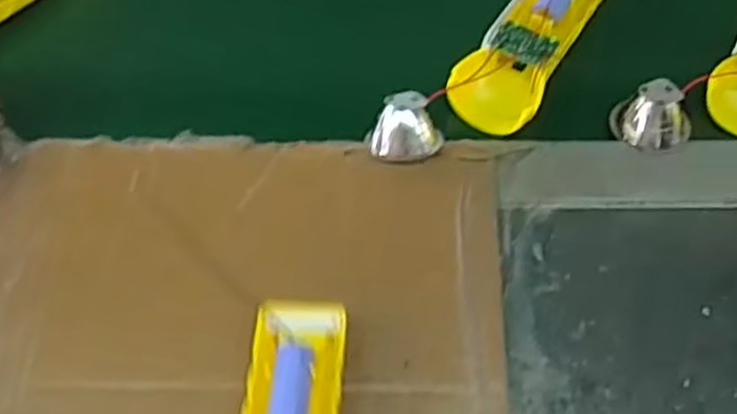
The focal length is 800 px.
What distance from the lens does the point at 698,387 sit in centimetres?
37.7

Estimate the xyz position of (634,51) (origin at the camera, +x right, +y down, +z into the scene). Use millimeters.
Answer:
(147, -86, 439)

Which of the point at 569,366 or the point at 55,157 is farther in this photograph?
the point at 55,157

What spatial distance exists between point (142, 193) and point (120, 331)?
7.5 centimetres

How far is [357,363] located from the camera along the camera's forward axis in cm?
38.6

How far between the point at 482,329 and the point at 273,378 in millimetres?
104

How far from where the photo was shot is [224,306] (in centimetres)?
39.9

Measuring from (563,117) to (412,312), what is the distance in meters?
0.137

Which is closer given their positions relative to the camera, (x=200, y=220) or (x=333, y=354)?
(x=333, y=354)

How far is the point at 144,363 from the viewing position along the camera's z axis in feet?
1.284

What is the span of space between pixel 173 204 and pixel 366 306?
117 mm

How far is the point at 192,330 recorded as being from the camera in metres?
0.396

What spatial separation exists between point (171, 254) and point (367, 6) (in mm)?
208

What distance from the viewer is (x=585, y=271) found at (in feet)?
1.325

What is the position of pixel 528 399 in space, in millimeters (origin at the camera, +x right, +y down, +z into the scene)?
(75, 91, 379)

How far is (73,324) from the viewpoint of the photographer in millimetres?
399

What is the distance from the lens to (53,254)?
0.413m

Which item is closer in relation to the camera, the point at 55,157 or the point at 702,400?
the point at 702,400

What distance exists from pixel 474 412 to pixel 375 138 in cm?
15.1

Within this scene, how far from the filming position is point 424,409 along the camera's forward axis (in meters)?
0.376

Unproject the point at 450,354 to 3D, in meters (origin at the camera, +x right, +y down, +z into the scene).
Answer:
(0.039, 0.070, 0.386)
